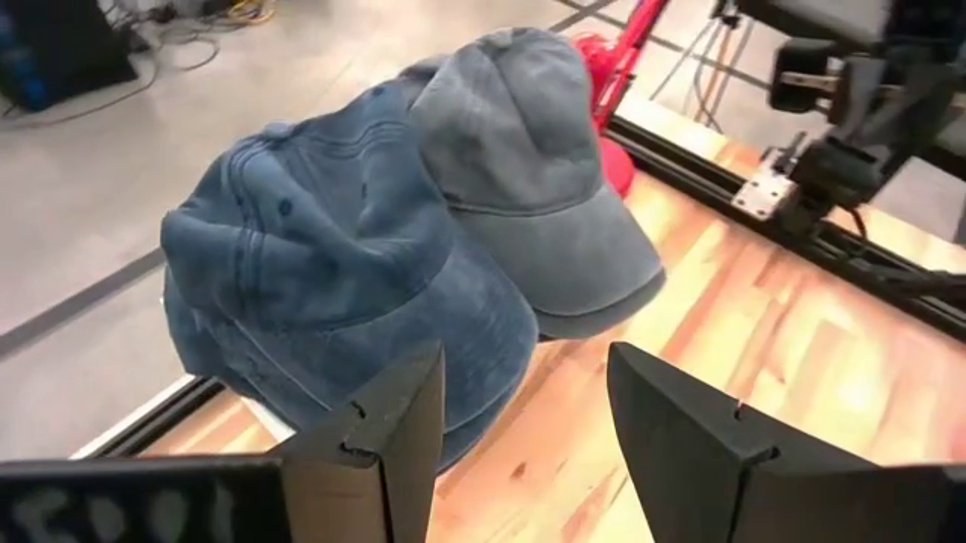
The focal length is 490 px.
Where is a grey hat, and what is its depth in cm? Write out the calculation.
Pixel: (498, 95)
Endpoints: (457, 217), (599, 162)
Size in pixels = sqrt((599 - 457)^2 + (217 - 162)^2) = 152 px
True size ≈ 8.8 cm
Depth = focal length * true size / size in pixels = 490 * 8.8 / 152 = 28.4 cm
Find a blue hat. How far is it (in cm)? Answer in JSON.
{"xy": [329, 272], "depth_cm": 24.8}
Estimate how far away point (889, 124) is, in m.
0.390
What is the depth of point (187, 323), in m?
0.273
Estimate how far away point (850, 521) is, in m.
0.044
